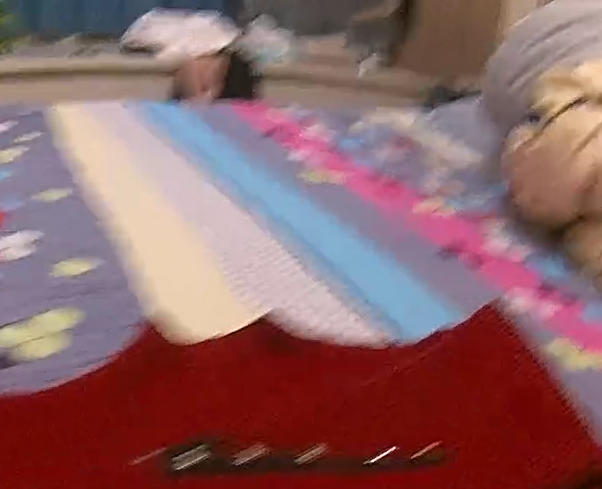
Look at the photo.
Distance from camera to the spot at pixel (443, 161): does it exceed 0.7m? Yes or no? Yes
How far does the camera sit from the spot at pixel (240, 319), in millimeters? About 550mm
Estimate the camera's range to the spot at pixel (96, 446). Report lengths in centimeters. About 33.5cm
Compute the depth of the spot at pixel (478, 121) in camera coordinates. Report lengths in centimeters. About 150.6cm
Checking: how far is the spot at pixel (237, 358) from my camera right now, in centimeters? About 46.1cm
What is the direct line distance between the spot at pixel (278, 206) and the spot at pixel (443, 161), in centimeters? About 59.1cm
